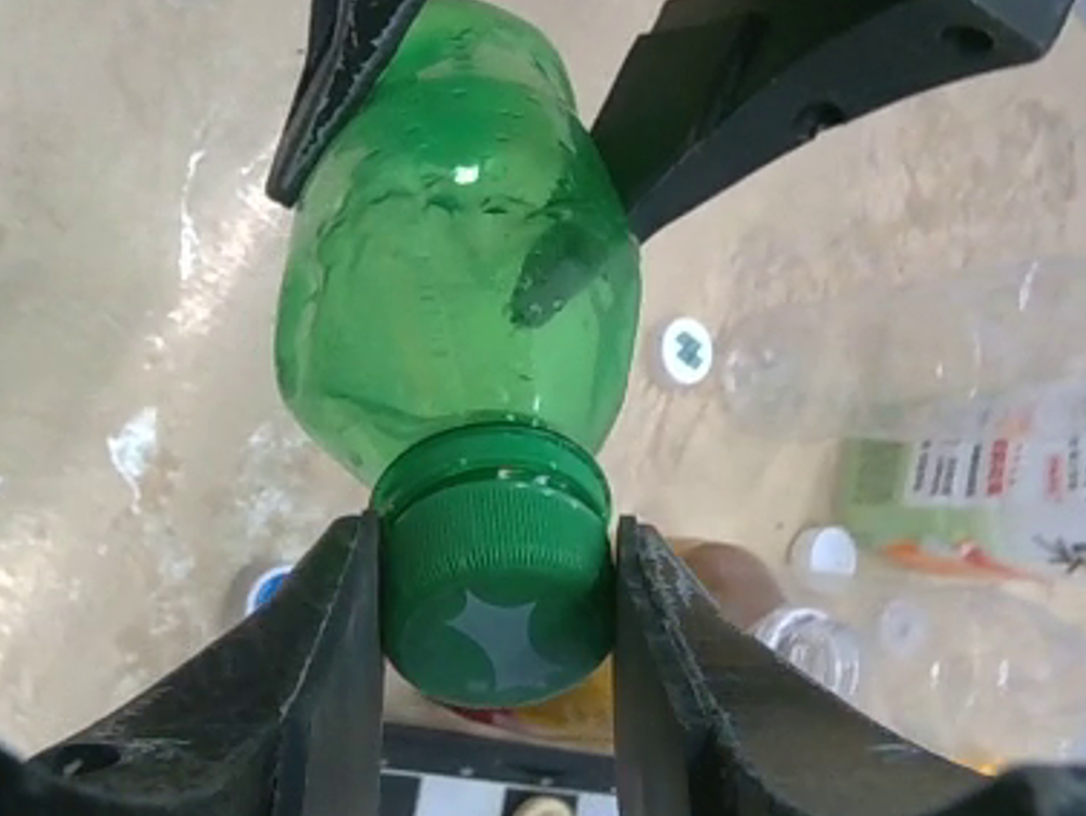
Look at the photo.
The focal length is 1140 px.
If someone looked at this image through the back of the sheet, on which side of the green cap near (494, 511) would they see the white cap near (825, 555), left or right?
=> left
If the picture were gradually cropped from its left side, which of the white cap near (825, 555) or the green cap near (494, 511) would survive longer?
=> the white cap
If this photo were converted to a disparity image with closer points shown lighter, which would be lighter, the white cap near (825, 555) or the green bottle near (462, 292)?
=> the green bottle
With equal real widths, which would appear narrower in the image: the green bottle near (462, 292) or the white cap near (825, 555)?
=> the white cap
